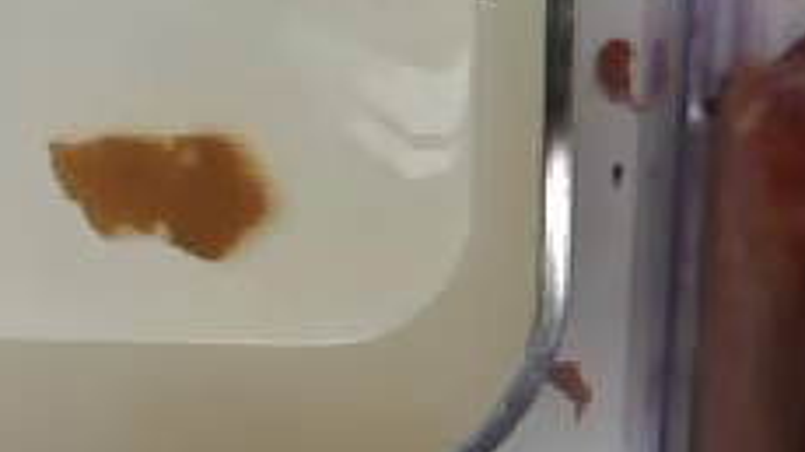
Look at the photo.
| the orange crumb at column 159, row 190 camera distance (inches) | 8.0 |
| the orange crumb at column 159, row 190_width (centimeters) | 1.2 |
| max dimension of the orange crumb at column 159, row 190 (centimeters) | 2.4 |
